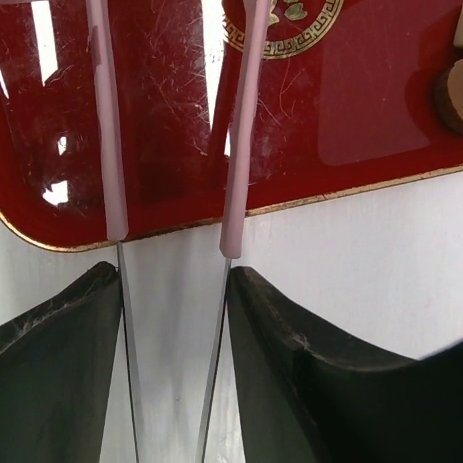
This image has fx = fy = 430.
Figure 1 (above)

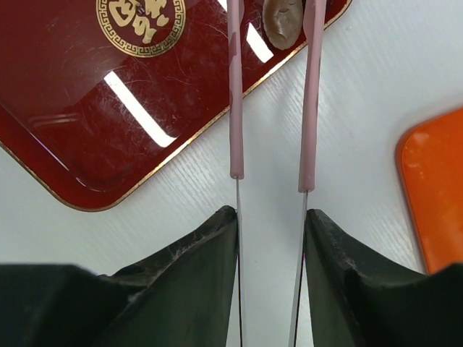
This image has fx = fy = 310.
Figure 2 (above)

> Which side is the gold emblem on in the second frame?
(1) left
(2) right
(1)
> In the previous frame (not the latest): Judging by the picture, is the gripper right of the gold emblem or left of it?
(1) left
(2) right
(1)
